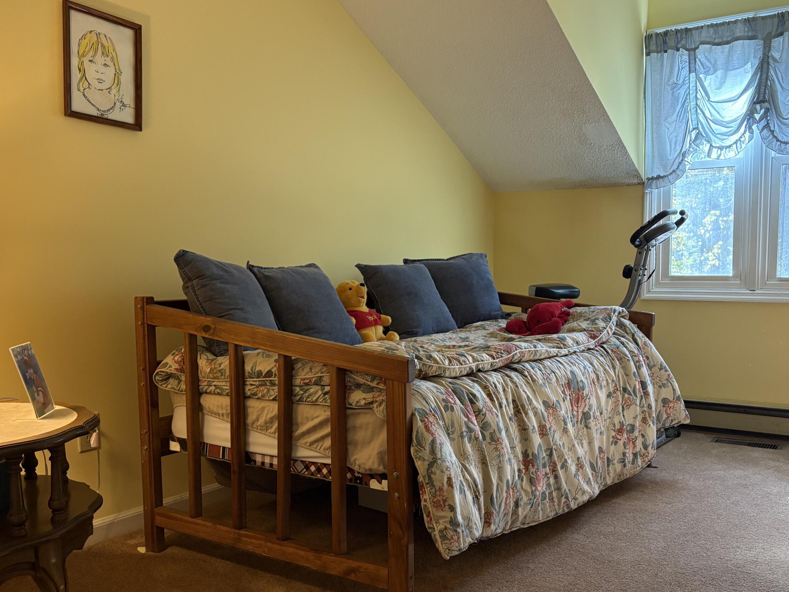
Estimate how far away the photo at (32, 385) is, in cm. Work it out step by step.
Edges: (18, 344), (46, 415)
Actual size: about 18.4 cm
Size in pixels = sqrt((46 - 18)^2 + (415 - 344)^2) = 76 px
Focal length: about 790 px
Depth = focal length * actual size / size in pixels = 790 * 18.4 / 76 = 191.3 cm
